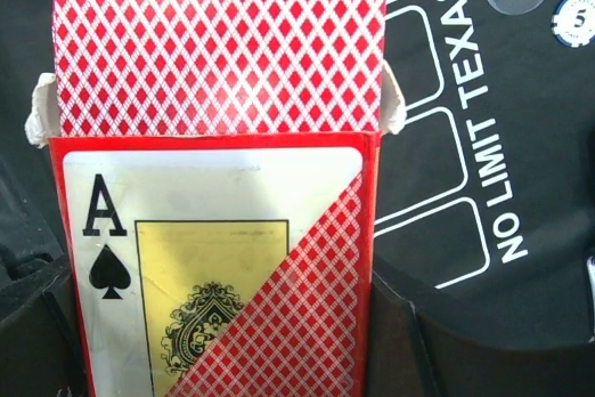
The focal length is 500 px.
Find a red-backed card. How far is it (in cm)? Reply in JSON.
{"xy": [219, 233], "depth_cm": 9.8}
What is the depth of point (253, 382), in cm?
10.6
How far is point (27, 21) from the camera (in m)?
0.334
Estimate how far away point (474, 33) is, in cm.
35.9
